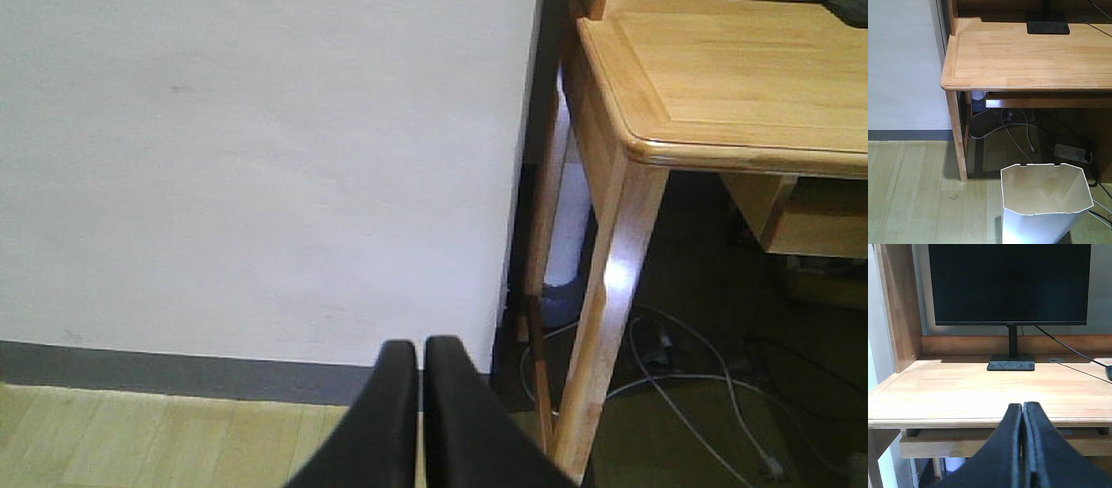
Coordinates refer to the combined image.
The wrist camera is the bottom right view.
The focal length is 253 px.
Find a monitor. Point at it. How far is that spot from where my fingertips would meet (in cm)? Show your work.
Where the fingertips would meet: pixel (1025, 420), depth: about 12.0 cm
Monitor: pixel (1009, 282), depth: about 88.4 cm
Forward = object depth - fingertip depth = 88.4 - 12.0 = 76.4 cm
Right of the fingertips: about -5.3 cm
Down from the fingertips: about -29.2 cm
Total distance = sqrt(forward^2 + right^2 + down^2) = sqrt(76.4^2 + (-5.3)^2 + (-29.2)^2) = 82.0 cm
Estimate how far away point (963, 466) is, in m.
0.068
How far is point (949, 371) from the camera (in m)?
0.899
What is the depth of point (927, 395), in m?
0.716
